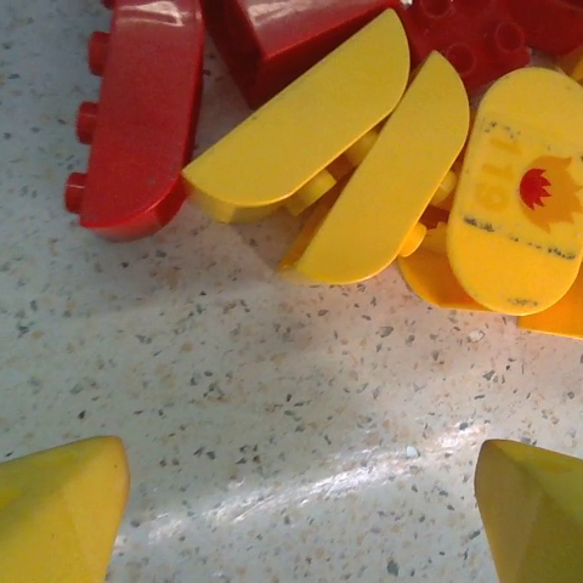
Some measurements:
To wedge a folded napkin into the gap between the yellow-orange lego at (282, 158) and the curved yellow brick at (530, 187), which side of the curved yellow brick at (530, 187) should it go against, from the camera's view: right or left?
left
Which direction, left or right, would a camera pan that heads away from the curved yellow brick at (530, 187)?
left
